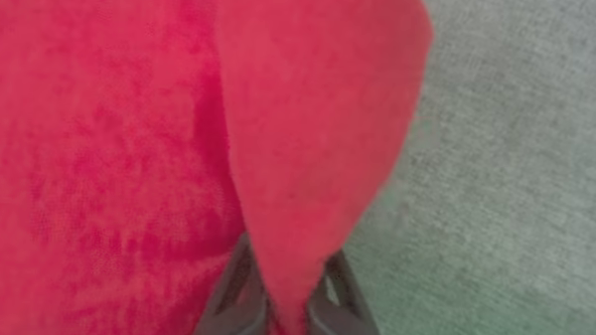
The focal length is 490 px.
Input: Estimate the camera's range to the spot at pixel (x=438, y=189). [mm] Reply in plain English.
Output: It's 117 mm away.
Input: In the actual world, the spot at pixel (x=438, y=189) is how far from the spot at pixel (x=417, y=324) (mm)? Reply in plain English.
Output: 31 mm or so.
Input: How far away from the viewer does the spot at pixel (x=426, y=233) sit (mm)? Reply in plain English.
Output: 116 mm.
Input: Say the depth of the spot at pixel (x=473, y=79). [mm] Reply in plain English.
Output: Its depth is about 124 mm.
Input: depth of the spot at pixel (x=417, y=324)
[mm] Reply in plain English.
Output: Close to 112 mm.
Input: From the camera, how far is the spot at pixel (x=591, y=235) (mm)? Reply in plain English.
Output: I'd say 114 mm.
Input: Distance between the spot at pixel (x=456, y=315) and the spot at pixel (x=591, y=235) please
[mm] Reply in plain English.
Output: The distance is about 36 mm.
